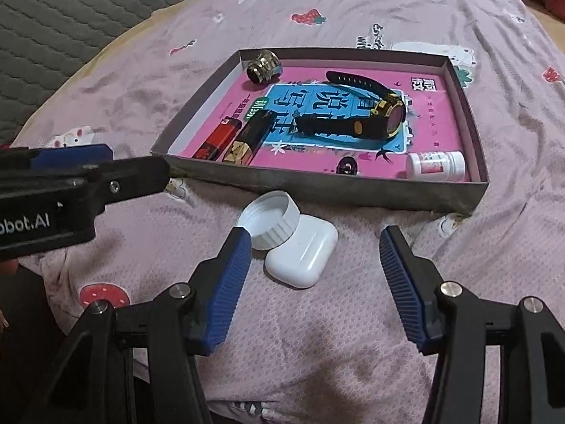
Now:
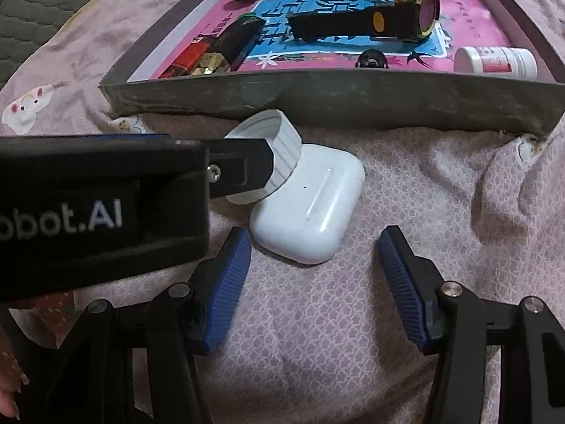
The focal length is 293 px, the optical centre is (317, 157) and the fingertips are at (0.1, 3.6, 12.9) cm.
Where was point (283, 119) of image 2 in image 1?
[288, 198]
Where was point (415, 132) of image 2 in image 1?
[373, 211]
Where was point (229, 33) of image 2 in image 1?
[251, 124]
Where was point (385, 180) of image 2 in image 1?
[351, 240]
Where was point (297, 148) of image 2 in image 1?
[297, 218]
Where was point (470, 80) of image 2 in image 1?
[409, 182]
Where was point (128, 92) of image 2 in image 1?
[177, 163]
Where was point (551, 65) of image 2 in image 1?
[479, 163]
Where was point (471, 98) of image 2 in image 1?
[412, 191]
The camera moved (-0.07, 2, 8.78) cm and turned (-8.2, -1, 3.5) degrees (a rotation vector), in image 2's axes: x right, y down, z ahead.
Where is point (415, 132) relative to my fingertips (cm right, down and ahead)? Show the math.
Match in image 1: (373, 211)
Lens distortion: small
With the camera's turn undone = (373, 211) rotated by (8.2, 1, -3.5) degrees = (379, 165)
Parallax in x = 379 − 415 = -36 px
Pixels from centre = 379 − 317 = 62 px
Depth = (focal length × move right − pixels from centre × move ahead) / parallax = (293 × (-0.07) − 62 × 8.78) / (-36) = (-20.51 − 544.36) / (-36) = -564.87 / (-36) = 15.7 cm
Right of the camera ≈ 5.5 cm
Down from the camera ≈ -1.4 cm
Offset = (right, down, depth) − fingertips = (5.5, -1.4, 15.7) − (0.1, 3.6, 12.9) = (5.4, -5.0, 2.8) cm
If I closed now, would that point be between the fingertips? no
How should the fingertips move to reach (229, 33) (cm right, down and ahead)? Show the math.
Match in image 1: (251, 124)
Lens distortion: too large to triangulate
Estimated depth ≈ 18.5 cm
Right of the camera ≈ -6.2 cm
Down from the camera ≈ -8.7 cm
Offset = (right, down, depth) − fingertips = (-6.2, -8.7, 18.5) − (0.1, 3.6, 12.9) = (-6.3, -12.3, 5.6) cm
If I closed now, would that point be between the fingertips? no
